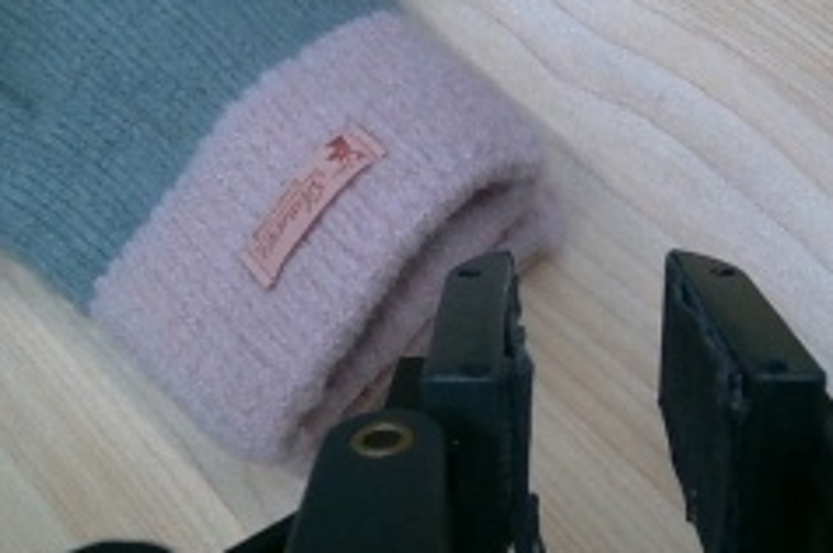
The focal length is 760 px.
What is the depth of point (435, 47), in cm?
15.1
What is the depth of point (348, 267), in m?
0.127
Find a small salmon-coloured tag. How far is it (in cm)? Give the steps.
Location: (351, 152)
Edges: (249, 270), (365, 135)
Span in the image = sqrt((365 - 249)**2 + (270 - 135)**2) = 178 px
Actual span ~ 3.2 cm
Depth = focal length * actual span / span in the image = 760 * 3.2 / 178 = 13.7 cm
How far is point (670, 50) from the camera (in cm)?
18.0
